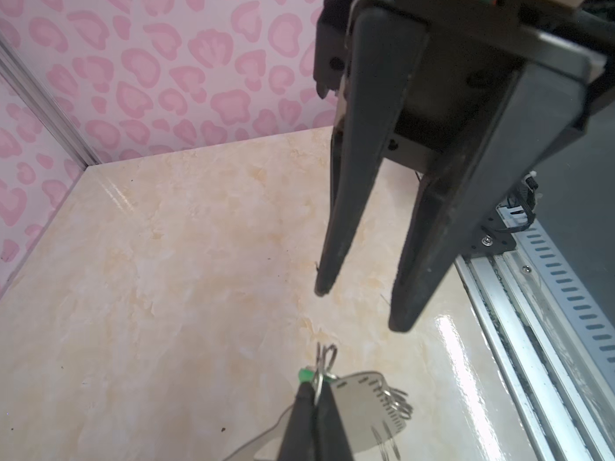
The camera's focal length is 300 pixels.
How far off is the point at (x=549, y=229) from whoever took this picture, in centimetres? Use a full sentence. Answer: The point at (x=549, y=229) is at a depth of 40.5 cm.
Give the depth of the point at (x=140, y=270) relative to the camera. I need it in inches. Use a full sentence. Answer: The camera sees the point at (x=140, y=270) at a depth of 18.8 in.
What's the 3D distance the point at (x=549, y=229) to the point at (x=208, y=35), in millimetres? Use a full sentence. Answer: The distance from the point at (x=549, y=229) to the point at (x=208, y=35) is 661 mm.
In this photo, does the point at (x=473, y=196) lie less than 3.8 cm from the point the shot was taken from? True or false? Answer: False
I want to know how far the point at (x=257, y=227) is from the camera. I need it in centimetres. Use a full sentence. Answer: Seen from the camera, the point at (x=257, y=227) lies at a depth of 49.6 cm.
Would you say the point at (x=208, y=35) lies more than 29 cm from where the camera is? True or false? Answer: True
